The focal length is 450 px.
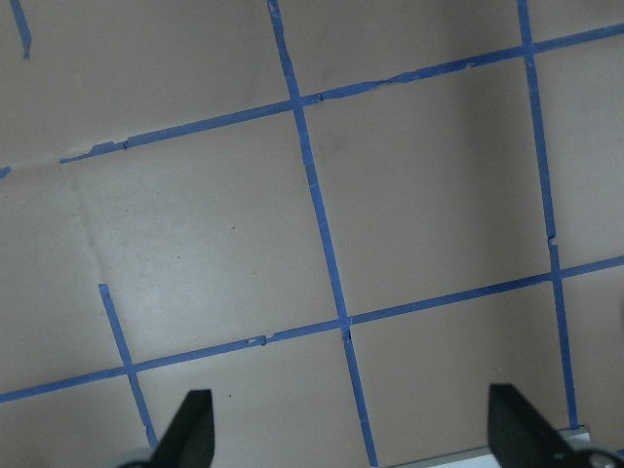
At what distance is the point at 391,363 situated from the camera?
0.516 meters

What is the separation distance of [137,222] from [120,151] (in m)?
0.075

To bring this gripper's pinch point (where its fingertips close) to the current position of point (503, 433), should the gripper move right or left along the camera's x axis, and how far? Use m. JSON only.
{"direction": "right", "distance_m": 0.044}

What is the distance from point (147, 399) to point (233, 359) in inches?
4.37

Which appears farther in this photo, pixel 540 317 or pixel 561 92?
pixel 540 317

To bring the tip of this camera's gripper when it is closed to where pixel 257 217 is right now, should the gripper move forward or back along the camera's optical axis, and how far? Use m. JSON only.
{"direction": "forward", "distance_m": 0.321}

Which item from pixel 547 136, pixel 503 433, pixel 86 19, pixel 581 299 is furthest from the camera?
pixel 581 299

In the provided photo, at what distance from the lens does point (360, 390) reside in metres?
0.522

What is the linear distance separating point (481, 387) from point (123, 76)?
1.686 feet

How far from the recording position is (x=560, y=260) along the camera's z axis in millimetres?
496

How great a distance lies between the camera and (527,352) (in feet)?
1.695

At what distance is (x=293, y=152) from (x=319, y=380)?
258 millimetres

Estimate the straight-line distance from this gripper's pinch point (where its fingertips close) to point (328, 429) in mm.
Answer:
408

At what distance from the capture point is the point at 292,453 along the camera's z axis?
53.6 centimetres

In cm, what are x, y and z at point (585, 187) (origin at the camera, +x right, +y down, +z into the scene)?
(28.9, -4.9, 48.1)

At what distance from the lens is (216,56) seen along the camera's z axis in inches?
17.69

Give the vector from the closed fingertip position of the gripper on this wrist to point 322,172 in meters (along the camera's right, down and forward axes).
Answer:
(-0.003, -0.122, 0.313)

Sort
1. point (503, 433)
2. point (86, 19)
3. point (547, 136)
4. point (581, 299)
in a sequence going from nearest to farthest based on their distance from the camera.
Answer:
point (503, 433)
point (86, 19)
point (547, 136)
point (581, 299)

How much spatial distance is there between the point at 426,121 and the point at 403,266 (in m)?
0.155

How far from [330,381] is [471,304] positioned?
18.1 cm

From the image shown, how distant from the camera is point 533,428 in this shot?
116 millimetres

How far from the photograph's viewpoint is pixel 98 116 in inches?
18.05

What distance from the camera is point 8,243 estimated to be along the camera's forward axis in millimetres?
481

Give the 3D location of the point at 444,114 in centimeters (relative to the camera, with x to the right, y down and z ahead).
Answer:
(13.3, -12.2, 46.4)

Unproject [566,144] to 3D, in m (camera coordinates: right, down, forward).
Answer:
(0.264, -0.093, 0.472)

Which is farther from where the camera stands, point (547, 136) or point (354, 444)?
point (354, 444)

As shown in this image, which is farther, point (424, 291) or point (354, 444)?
point (354, 444)
